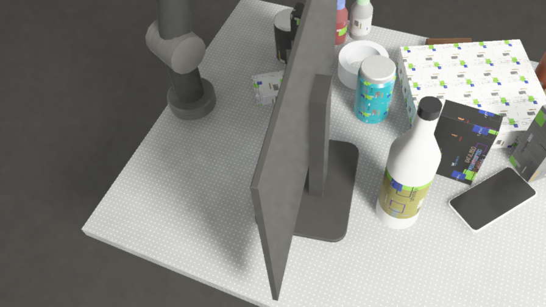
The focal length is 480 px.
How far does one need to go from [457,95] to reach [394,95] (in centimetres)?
13.3

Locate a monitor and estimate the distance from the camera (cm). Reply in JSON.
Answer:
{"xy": [301, 148], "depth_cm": 69.7}

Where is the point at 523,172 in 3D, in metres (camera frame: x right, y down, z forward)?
(0.469, 0.036, 0.896)

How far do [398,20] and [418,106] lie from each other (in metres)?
1.730

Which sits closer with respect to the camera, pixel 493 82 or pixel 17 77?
pixel 493 82

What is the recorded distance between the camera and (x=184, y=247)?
0.868 m

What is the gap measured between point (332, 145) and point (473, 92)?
0.989 ft

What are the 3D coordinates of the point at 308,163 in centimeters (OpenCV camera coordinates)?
(6.1, 1.7, 81.9)

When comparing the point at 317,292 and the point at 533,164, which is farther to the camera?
the point at 533,164

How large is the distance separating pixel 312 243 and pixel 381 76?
0.334 metres

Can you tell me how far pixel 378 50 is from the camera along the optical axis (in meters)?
1.053

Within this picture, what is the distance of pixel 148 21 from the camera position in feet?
7.676

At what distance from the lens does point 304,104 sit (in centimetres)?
65.4

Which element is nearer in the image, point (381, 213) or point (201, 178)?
point (381, 213)

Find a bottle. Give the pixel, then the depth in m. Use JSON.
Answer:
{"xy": [410, 168], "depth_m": 0.706}

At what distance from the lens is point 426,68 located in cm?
100.3

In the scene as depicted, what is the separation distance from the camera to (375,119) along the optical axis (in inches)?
38.59

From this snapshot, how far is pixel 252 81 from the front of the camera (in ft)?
3.516

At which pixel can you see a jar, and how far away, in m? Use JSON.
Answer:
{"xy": [374, 89], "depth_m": 0.905}

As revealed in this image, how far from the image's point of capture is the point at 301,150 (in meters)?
0.699

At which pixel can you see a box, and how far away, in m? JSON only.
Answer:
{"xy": [475, 81], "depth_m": 0.973}
